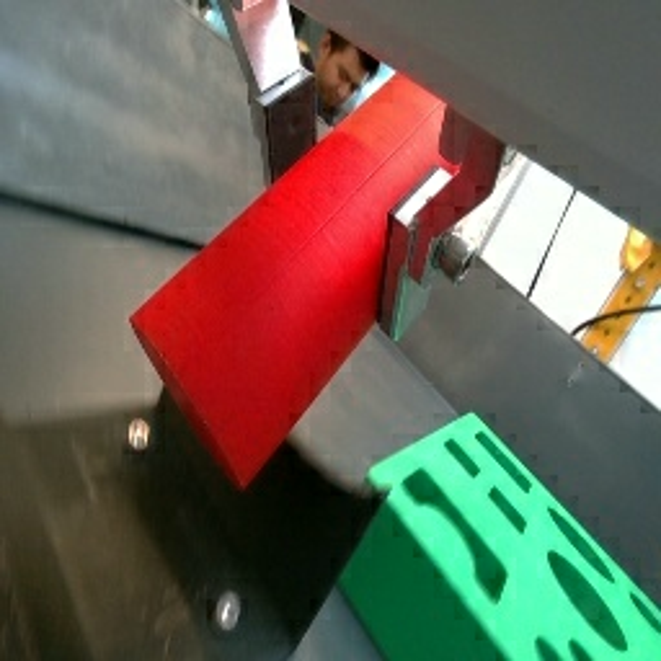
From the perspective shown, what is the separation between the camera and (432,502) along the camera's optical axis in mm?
245

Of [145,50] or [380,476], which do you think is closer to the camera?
[380,476]

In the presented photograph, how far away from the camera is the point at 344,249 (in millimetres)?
111

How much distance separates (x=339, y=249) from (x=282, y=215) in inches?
0.66

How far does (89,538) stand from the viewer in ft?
0.492

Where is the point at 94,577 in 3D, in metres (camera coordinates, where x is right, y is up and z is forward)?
(-0.081, -0.066, 0.142)

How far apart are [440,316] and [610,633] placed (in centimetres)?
35.8

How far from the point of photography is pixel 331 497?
16.0 centimetres

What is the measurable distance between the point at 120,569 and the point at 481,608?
0.154 metres

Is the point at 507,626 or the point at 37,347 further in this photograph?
the point at 37,347

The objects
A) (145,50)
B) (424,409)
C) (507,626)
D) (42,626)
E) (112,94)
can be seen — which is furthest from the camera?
(424,409)

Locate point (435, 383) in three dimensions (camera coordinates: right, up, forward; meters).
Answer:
(0.157, -0.056, 0.565)

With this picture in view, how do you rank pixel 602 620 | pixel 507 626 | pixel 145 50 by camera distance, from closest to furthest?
1. pixel 507 626
2. pixel 602 620
3. pixel 145 50

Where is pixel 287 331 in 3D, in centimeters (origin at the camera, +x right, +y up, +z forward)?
(-0.9, 0.0, 10.2)

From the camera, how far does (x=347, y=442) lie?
0.326 meters

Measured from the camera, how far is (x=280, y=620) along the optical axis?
0.171 metres

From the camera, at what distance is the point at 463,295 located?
1.861 feet

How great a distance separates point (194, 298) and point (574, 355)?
1.731ft

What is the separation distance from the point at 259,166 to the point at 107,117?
0.198 metres

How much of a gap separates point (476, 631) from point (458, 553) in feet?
0.097

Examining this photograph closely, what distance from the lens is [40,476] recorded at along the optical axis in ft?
0.508

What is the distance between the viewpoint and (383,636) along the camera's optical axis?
0.200 metres

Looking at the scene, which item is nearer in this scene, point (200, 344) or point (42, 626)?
point (200, 344)
